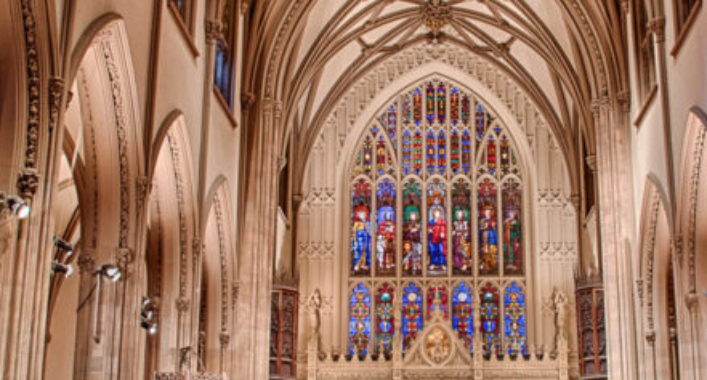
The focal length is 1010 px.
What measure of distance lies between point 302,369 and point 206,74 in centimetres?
1322

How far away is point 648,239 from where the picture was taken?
71.6 feet

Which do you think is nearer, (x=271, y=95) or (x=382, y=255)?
(x=271, y=95)

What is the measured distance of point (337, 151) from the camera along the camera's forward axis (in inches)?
1355

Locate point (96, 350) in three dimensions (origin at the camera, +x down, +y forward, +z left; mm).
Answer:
(2381, 15278, 3782)

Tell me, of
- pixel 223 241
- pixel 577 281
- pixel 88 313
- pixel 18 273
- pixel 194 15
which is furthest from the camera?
pixel 577 281

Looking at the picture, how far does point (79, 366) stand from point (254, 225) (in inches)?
368

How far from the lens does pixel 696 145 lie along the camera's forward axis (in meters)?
17.7

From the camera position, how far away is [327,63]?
106 feet

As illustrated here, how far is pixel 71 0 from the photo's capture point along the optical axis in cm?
1315

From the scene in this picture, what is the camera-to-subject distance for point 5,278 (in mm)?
11856

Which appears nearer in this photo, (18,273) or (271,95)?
(18,273)

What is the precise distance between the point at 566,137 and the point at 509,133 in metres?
2.76

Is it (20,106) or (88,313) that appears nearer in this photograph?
(20,106)

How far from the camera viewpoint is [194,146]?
19214mm

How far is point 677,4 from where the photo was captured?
1880 cm

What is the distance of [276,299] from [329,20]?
26.7 ft

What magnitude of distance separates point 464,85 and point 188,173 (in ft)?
57.4

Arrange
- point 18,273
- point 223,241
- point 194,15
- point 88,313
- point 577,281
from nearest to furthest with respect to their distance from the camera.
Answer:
point 18,273
point 88,313
point 194,15
point 223,241
point 577,281

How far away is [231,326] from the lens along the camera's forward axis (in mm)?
23438

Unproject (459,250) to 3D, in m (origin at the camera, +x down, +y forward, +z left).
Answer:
(2.01, 33.30, -3.50)

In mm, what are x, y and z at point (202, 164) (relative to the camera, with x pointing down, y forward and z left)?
(-478, 19663, 2852)

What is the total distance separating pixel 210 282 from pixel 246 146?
3.67 meters
